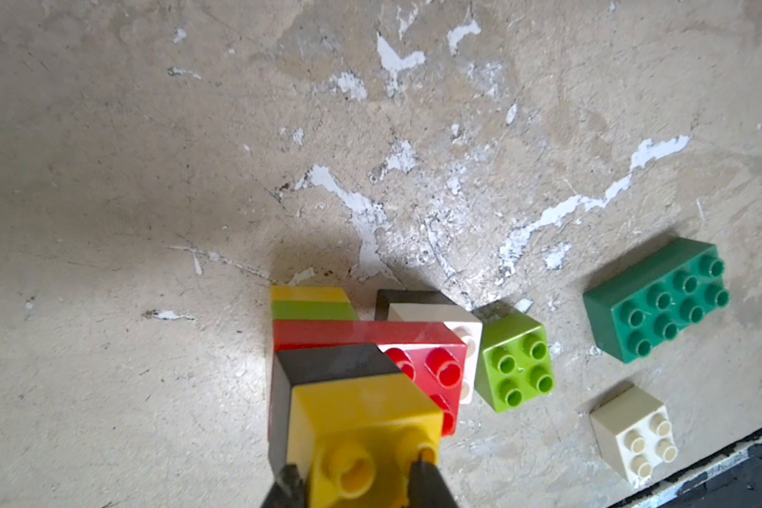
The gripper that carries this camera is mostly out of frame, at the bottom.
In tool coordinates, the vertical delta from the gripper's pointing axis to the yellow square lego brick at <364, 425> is 17 millimetres up.
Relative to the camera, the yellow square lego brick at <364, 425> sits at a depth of 89 millimetres.
